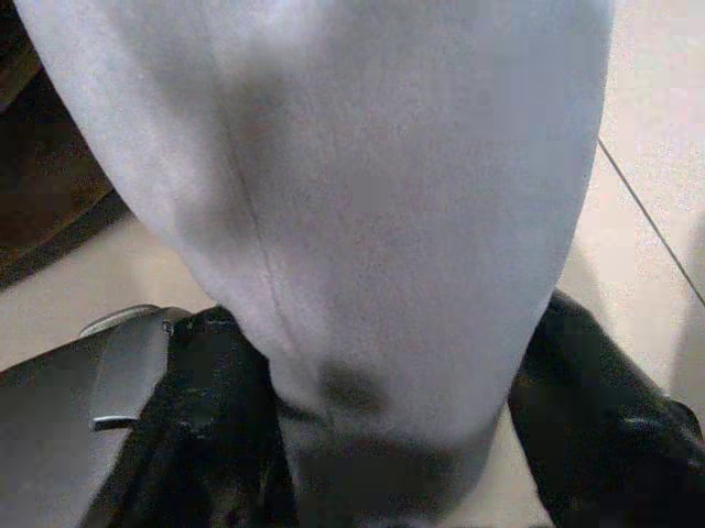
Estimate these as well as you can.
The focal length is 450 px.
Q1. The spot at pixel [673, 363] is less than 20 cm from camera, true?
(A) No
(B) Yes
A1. (A) No

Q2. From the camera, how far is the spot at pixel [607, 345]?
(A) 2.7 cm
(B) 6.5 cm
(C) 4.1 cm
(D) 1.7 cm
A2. (B) 6.5 cm

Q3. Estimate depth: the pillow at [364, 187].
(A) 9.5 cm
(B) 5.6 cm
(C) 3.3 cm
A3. (B) 5.6 cm

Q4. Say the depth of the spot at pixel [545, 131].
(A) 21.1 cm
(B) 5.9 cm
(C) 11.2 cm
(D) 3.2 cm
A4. (B) 5.9 cm

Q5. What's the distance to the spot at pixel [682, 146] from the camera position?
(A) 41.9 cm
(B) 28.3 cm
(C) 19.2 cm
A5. (A) 41.9 cm

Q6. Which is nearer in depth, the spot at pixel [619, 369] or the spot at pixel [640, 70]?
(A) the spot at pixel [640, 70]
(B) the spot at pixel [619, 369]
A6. (B) the spot at pixel [619, 369]

